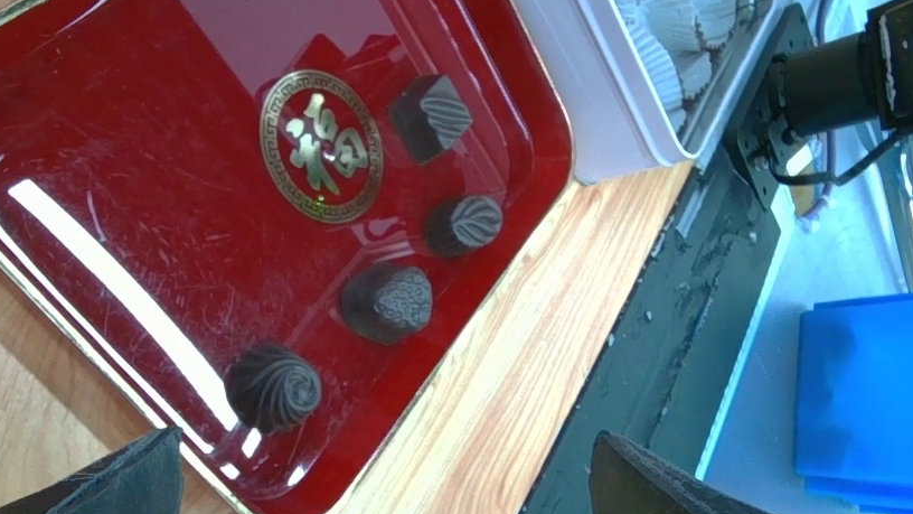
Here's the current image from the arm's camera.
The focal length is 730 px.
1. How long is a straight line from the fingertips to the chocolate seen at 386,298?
4.7 inches
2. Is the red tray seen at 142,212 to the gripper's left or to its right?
Left
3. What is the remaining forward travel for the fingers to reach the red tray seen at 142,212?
3.6 inches
